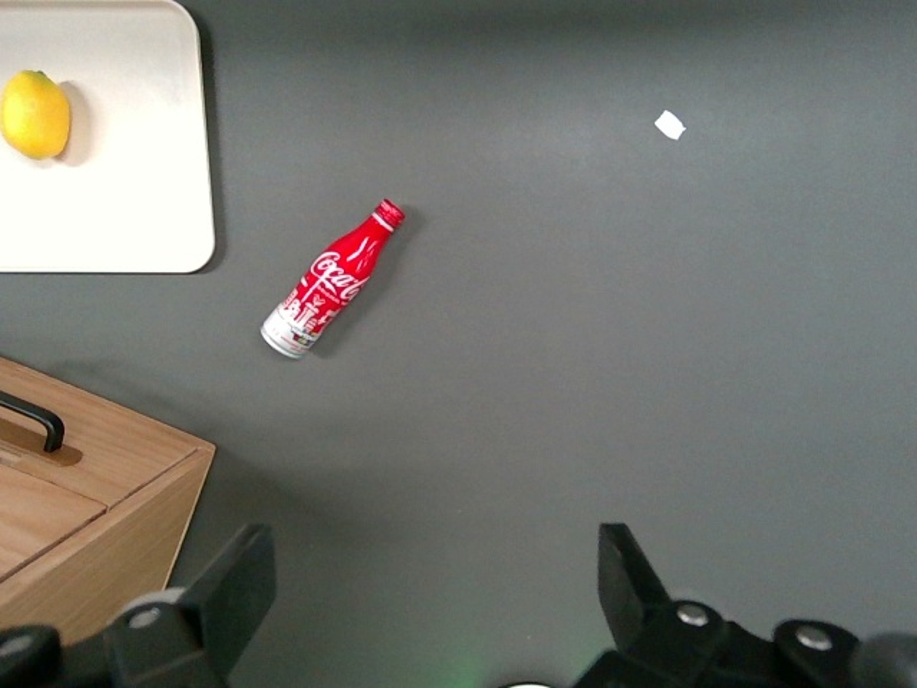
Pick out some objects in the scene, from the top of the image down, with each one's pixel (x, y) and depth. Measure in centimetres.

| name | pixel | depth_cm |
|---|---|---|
| yellow lemon | [35, 112] | 52.2 |
| small white paper piece | [666, 122] | 55.5 |
| white tray | [129, 191] | 57.8 |
| red Coca-Cola bottle | [341, 271] | 53.8 |
| wooden cabinet | [95, 523] | 42.9 |

